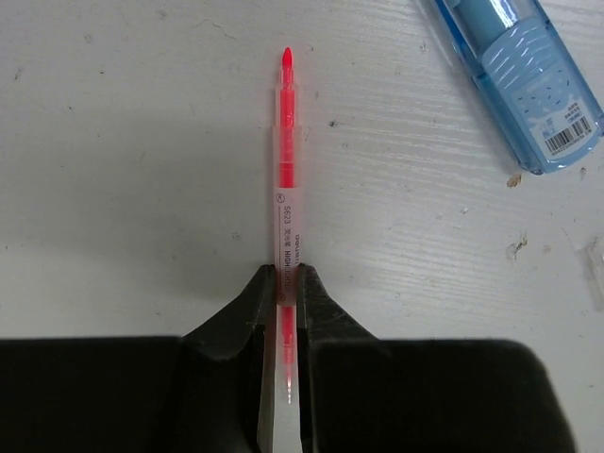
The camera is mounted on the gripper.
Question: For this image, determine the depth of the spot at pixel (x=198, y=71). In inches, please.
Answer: 4.8 in

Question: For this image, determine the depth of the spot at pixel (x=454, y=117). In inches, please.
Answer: 5.0 in

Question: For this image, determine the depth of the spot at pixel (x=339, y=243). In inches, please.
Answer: 5.7 in

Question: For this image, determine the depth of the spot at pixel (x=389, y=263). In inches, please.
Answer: 5.8 in

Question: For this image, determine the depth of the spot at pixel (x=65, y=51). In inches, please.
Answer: 4.8 in

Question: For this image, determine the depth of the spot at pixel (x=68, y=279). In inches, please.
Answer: 6.0 in

